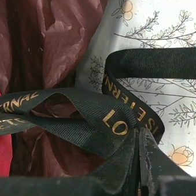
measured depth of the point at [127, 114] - 5.7 inches
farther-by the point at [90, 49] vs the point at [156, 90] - 1.3 inches
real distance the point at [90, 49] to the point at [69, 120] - 3.8 inches
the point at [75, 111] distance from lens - 6.8 inches
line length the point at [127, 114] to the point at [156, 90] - 2.7 inches
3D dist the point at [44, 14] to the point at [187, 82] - 4.6 inches
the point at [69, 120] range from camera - 6.3 inches
